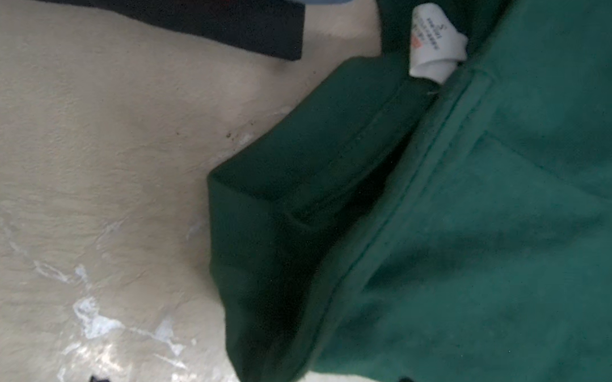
1. In terms of depth, which comes first from the camera: point 368,37 or point 30,122?
point 30,122
2. Depth reading at point 528,269? [centimeters]
15.0
3. Depth to point 156,83, please. [centimeters]
13.0
4. Say the depth of point 288,134. [centimeters]
13.7
5. How far back from the lens is point 305,29? [centimeters]
14.3
6. Report the depth value at point 190,65. [centimeters]
13.3
7. Point 368,37 from point 305,29, distance? [centimeters]
2.5
